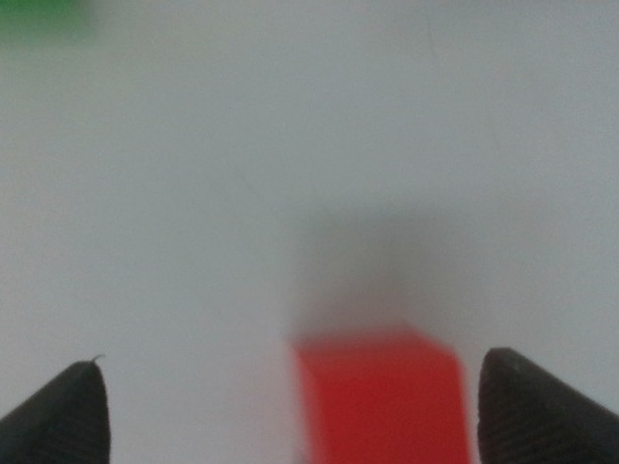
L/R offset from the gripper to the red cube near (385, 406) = 3 cm right
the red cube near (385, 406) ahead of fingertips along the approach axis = 6 cm
